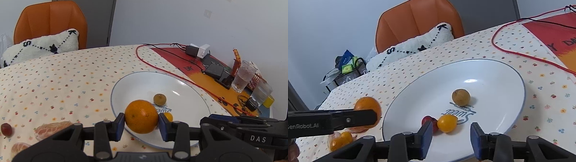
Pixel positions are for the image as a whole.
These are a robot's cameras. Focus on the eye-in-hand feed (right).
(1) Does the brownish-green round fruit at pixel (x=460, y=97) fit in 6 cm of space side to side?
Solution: yes
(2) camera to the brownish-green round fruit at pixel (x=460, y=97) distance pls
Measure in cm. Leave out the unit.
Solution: 26.9
